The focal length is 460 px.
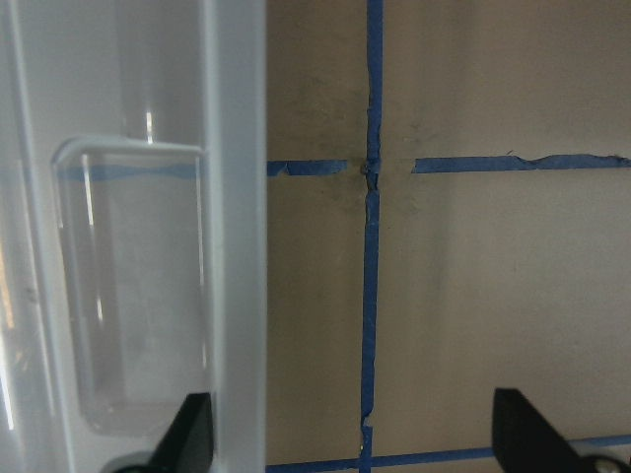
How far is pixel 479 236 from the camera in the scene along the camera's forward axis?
1.087 ft

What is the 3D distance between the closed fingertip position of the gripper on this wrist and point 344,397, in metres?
0.207

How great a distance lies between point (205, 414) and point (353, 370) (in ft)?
0.750

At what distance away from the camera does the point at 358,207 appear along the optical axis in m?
0.317

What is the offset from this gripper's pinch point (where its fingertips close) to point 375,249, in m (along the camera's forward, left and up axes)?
(0.167, -0.028, 0.048)

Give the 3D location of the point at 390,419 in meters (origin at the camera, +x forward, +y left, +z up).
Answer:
(0.364, -0.055, -0.149)

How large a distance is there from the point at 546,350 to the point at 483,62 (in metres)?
0.227

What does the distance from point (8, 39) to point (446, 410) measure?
0.396m

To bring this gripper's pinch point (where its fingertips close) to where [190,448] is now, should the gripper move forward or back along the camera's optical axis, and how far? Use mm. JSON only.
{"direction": "back", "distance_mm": 40}

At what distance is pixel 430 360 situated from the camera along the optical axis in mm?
354

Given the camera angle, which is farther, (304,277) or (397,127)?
(304,277)

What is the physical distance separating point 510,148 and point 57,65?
0.975 feet

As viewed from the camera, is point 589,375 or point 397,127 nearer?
point 397,127

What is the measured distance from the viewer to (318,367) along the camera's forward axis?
34.6 cm

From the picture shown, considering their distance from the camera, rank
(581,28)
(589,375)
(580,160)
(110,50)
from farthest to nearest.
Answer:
(589,375), (580,160), (581,28), (110,50)

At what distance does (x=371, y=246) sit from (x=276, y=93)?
0.123 metres

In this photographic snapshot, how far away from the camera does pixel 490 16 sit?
11.53 inches

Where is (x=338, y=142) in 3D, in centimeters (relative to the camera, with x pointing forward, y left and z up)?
(30.4, -1.1, 6.1)

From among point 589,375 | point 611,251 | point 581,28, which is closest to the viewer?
point 581,28

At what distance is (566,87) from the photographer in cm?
30.9

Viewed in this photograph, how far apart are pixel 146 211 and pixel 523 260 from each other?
27.0 cm

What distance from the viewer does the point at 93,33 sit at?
27.2 centimetres

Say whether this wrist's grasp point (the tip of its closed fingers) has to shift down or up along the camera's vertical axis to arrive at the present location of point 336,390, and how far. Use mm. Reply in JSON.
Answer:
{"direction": "down", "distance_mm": 62}

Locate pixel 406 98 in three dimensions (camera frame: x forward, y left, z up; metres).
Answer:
(0.301, -0.056, 0.090)

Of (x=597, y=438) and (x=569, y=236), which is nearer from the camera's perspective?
(x=569, y=236)

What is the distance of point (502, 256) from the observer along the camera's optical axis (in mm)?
337

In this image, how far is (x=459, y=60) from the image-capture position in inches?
11.74
